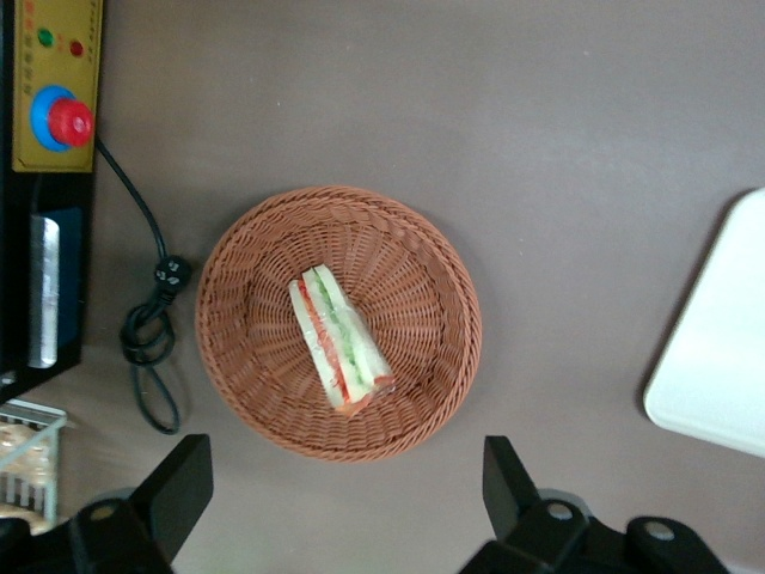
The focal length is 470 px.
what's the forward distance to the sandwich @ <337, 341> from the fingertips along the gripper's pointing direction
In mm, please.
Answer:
approx. 263 mm
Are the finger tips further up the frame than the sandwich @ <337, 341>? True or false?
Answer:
false
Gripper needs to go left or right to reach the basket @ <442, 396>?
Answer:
right
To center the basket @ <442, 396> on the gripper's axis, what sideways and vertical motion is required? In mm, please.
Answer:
73 mm to the right; 106 mm down
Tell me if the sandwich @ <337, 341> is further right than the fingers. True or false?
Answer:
false
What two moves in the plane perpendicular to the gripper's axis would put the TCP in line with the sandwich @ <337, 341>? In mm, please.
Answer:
31 mm to the left; 36 mm down
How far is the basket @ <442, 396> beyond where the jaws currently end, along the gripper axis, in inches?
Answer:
approx. 12.0 in
